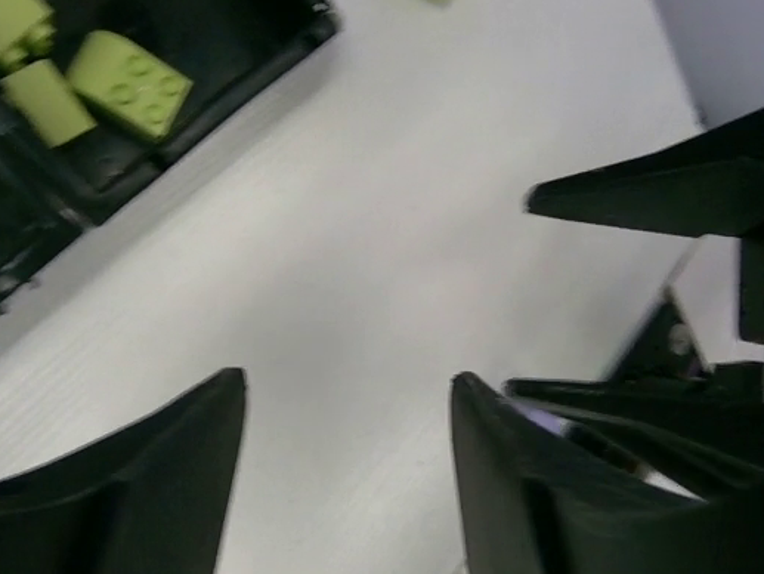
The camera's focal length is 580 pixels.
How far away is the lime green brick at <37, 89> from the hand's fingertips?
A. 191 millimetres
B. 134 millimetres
A.
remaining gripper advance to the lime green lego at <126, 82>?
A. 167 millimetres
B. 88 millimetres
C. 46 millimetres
A.
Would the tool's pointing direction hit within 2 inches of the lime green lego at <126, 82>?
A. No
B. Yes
A.
